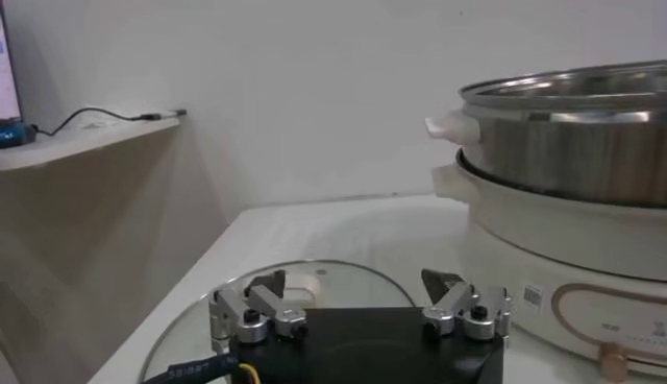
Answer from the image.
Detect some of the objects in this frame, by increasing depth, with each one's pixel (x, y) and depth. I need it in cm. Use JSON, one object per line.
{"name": "stainless steel steamer pot", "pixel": [590, 134], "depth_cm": 22.3}
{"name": "white electric cooker", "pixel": [585, 279], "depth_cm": 25.8}
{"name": "glass pot lid", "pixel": [310, 284], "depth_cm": 33.2}
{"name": "white wall shelf", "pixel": [72, 142], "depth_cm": 47.1}

